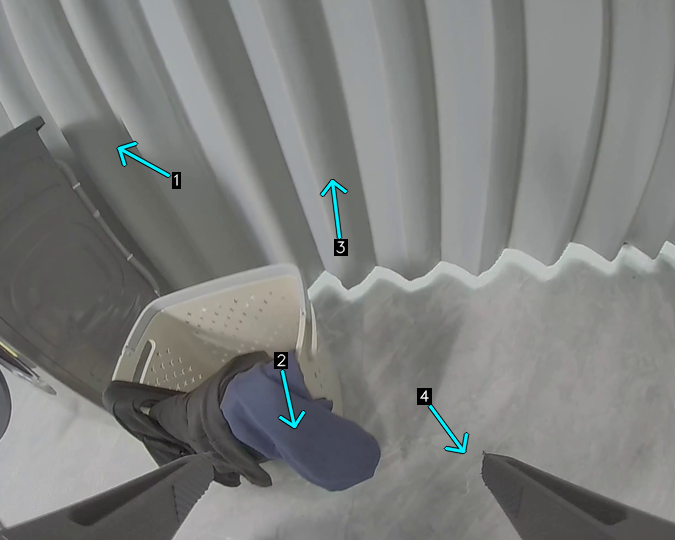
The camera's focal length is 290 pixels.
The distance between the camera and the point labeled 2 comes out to thirty-three centimetres.
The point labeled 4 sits fifty centimetres from the camera.
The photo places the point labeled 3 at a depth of seventy centimetres.
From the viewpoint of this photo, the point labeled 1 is sixty-nine centimetres away.
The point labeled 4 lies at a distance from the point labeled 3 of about sixty-eight centimetres.
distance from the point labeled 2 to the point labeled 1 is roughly eighty-nine centimetres
